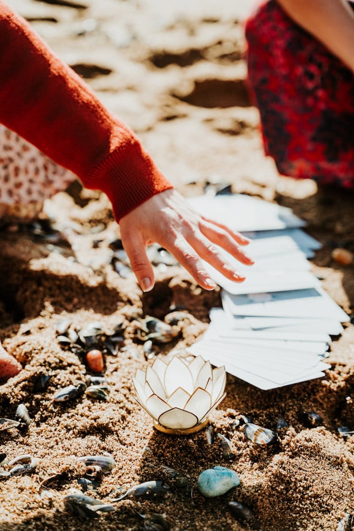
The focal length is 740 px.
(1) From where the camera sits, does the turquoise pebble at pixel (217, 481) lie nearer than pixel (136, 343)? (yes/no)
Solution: yes
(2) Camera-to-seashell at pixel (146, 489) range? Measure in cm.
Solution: 73.6 cm or so.
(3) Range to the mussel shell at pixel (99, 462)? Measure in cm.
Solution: It's 76.0 cm away.
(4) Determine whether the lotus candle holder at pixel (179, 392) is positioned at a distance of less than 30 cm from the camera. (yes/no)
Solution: no
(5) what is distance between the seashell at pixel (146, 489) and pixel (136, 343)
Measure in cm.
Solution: About 22.2 cm apart.
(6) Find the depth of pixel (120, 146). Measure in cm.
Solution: Estimated at 82.3 cm.
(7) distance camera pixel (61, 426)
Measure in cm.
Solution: Its depth is about 79.4 cm.
